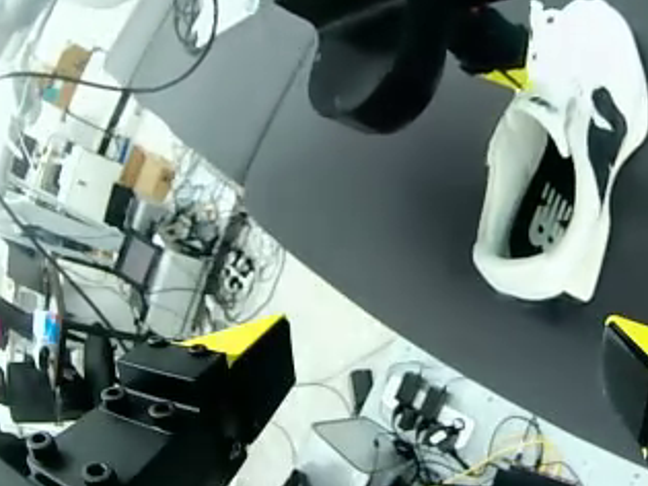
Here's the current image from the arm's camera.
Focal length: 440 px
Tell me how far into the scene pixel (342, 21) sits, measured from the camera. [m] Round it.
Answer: 0.19 m
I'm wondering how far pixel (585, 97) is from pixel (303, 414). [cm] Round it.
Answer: 154 cm
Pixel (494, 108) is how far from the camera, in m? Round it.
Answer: 0.41 m
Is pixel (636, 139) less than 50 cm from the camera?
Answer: Yes
